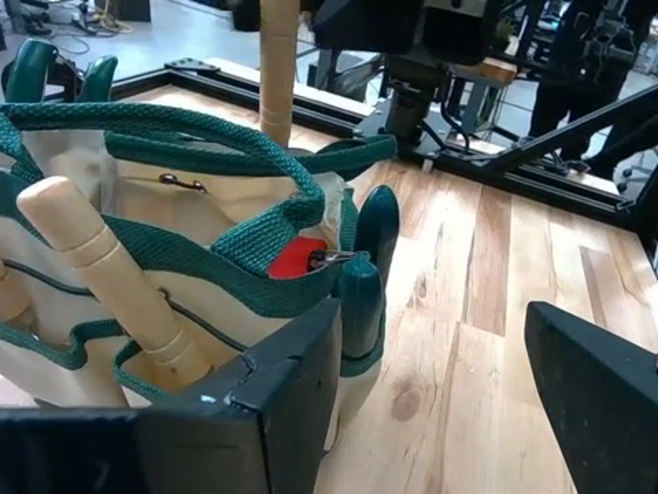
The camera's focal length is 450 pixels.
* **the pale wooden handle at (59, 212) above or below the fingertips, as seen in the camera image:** above
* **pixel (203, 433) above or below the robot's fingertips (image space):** below
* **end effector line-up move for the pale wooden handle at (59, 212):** 0.10 meters left; 0.02 meters up
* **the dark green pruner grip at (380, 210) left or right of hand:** left
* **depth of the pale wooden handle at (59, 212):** 0.12 meters
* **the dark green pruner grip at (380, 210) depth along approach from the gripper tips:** 0.05 meters
